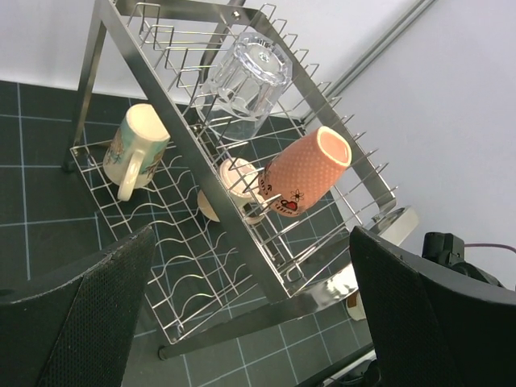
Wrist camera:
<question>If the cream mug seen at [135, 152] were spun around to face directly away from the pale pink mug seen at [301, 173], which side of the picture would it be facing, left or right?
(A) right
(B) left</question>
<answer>B</answer>
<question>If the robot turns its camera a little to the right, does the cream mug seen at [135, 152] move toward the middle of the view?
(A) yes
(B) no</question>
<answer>B</answer>
